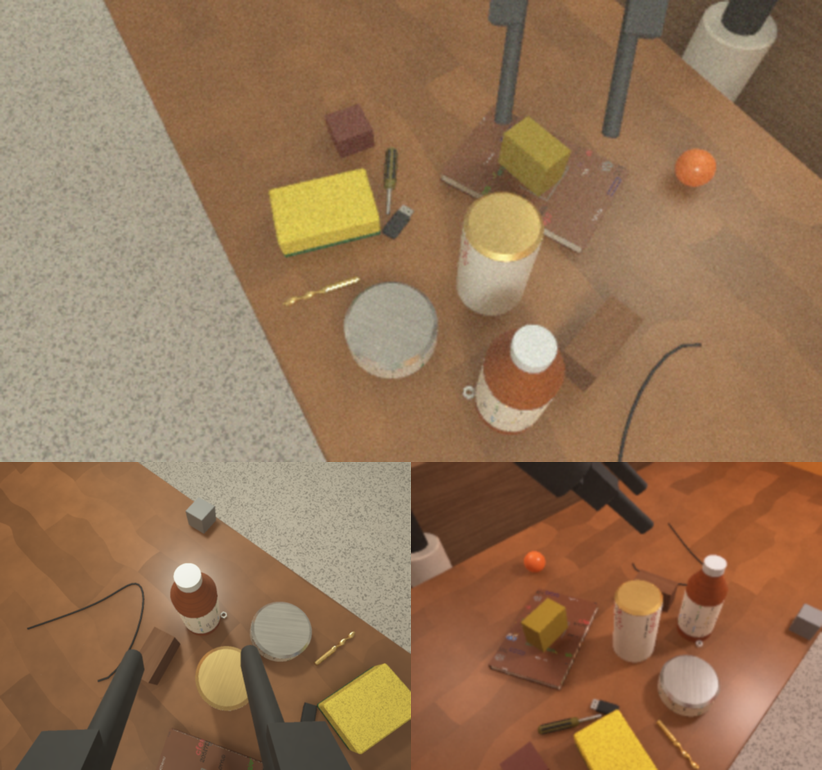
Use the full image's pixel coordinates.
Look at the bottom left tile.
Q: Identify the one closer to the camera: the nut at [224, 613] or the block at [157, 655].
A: The block is closer.
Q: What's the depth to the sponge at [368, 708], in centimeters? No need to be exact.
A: Close to 32cm.
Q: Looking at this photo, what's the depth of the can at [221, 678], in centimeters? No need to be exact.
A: 26cm from the camera.
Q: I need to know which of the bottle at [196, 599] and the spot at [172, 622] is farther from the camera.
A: The more distant is the spot at [172, 622].
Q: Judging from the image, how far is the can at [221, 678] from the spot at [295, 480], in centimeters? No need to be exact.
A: I'd say 134cm.
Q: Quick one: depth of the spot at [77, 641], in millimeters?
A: Roughly 424mm.
